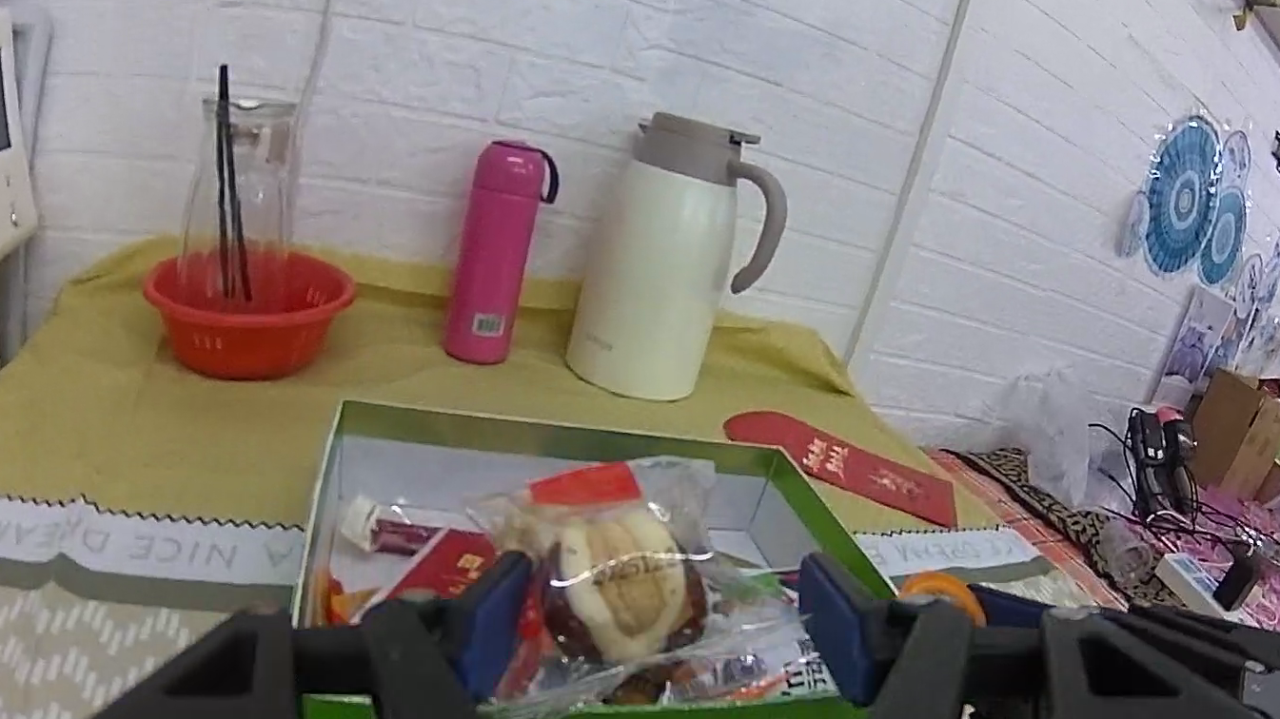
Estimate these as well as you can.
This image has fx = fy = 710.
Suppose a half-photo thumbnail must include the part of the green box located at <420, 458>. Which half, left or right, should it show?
Left
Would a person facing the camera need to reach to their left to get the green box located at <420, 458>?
No
